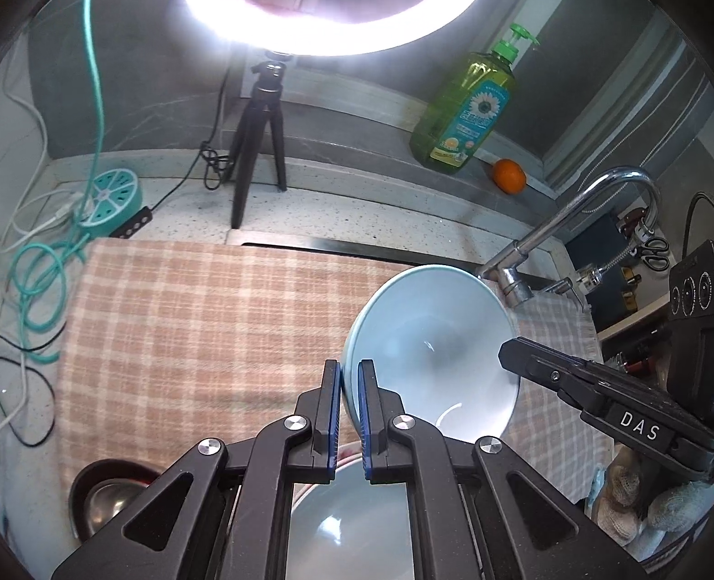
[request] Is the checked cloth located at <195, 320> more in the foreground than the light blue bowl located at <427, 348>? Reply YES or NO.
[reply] NO
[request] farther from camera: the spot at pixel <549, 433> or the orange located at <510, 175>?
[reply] The orange located at <510, 175>
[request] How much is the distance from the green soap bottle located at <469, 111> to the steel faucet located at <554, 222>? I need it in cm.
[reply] 19 centimetres
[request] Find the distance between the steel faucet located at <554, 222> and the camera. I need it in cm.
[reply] 30 centimetres
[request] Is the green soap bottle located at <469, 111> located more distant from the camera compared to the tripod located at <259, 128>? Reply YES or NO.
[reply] YES
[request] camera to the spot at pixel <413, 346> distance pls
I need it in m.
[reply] 0.16 metres
